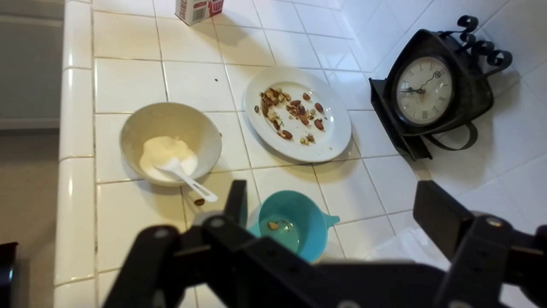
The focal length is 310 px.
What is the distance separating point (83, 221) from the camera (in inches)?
14.62

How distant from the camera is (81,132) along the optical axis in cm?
42.5

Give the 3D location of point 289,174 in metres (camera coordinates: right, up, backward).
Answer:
(0.023, -0.033, -0.502)

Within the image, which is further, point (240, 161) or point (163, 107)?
point (240, 161)

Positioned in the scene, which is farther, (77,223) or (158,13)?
(158,13)

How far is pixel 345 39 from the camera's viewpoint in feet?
2.47

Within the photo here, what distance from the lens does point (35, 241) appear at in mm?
1108

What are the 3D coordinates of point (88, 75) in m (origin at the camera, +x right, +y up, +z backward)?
(-0.281, 0.118, -0.472)

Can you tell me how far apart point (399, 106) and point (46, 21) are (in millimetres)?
894

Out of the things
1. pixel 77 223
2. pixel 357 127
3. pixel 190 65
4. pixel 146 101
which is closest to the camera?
pixel 77 223

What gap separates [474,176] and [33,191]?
4.655 ft

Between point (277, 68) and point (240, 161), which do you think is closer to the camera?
point (240, 161)

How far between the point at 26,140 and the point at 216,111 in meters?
1.18

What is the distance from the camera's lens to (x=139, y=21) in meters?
0.56

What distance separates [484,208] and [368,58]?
40.3 centimetres

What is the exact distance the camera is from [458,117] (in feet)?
1.67

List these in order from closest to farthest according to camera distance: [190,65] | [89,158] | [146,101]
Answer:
1. [89,158]
2. [146,101]
3. [190,65]

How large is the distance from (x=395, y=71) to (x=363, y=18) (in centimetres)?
21.2

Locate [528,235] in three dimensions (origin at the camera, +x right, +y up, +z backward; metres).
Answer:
(0.093, -0.030, -0.115)

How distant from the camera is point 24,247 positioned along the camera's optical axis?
1089 millimetres

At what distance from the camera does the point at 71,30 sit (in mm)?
505

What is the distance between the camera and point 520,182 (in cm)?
47.8

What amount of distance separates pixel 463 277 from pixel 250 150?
0.43 meters
